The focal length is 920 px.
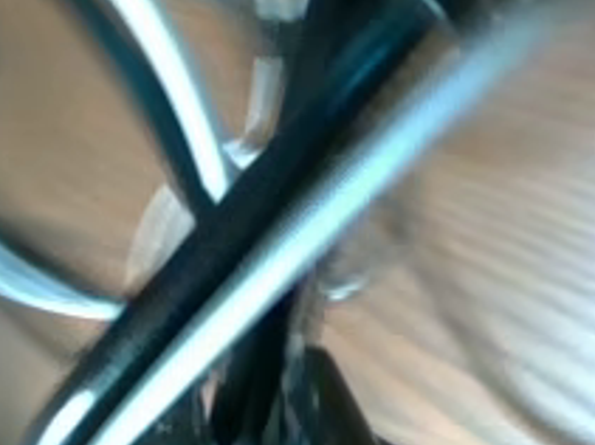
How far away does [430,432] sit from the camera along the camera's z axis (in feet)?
0.706

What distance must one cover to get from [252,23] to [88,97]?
0.292 ft

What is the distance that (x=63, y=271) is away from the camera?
333 millimetres

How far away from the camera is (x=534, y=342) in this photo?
0.617ft

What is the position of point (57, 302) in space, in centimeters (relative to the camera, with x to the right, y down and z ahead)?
(-9.0, 3.0, 34.2)

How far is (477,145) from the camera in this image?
186mm

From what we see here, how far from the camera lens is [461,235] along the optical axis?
0.641 ft

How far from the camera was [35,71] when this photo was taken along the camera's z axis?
317 millimetres

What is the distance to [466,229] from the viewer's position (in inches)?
7.62

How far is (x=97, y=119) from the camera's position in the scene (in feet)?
0.960

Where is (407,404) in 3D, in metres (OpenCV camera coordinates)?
(0.025, 0.041, 0.218)

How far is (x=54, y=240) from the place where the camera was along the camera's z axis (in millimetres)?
334

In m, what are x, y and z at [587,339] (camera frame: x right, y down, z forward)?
(0.054, 0.021, 0.179)
